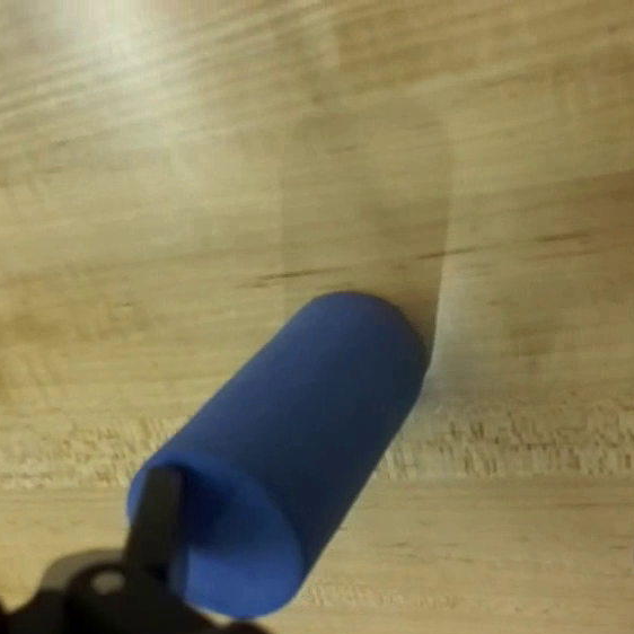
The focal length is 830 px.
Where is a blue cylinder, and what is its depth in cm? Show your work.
Location: (313, 416)
Endpoints: (223, 386), (347, 511)
Apparent size = sqrt((347 - 223)^2 + (511 - 386)^2) = 176 px
Physical size ≈ 3.5 cm
Depth = focal length * physical size / apparent size = 830 * 3.5 / 176 = 16.5 cm
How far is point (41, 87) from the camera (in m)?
0.197
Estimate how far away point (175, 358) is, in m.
0.230
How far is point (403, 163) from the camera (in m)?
0.179
